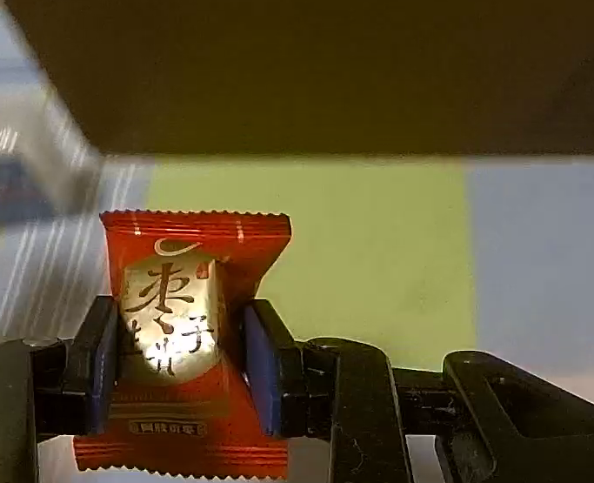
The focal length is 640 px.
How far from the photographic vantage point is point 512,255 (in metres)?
0.264

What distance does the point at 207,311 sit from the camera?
13.2 cm

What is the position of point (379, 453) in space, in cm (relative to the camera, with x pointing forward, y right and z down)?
(7.2, 1.0, 2.4)

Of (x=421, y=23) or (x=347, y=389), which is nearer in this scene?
(x=347, y=389)

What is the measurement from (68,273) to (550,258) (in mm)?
213

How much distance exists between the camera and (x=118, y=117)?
28.3 centimetres

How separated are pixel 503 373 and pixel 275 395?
0.116ft

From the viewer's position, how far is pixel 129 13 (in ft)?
0.739

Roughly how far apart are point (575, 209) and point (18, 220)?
0.850ft

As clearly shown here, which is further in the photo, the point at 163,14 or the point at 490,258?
the point at 490,258

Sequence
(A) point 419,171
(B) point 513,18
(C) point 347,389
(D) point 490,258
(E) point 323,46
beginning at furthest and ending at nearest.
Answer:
(A) point 419,171 > (D) point 490,258 > (E) point 323,46 > (B) point 513,18 > (C) point 347,389

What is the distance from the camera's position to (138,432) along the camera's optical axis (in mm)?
130

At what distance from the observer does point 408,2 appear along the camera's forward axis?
0.211 m

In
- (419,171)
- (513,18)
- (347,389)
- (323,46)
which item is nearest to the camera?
(347,389)

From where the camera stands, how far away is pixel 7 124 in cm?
26.5

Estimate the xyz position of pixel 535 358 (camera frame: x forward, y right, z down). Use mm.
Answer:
(242, 94, 47)

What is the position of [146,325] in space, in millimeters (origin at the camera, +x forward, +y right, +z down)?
(131, -30, 18)

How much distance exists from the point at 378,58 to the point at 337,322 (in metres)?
0.104

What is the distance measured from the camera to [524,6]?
8.16 inches

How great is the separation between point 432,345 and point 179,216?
140 millimetres

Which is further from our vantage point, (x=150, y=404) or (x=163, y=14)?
(x=163, y=14)

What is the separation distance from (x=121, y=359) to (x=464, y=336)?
6.33 inches

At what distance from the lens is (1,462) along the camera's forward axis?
63 millimetres
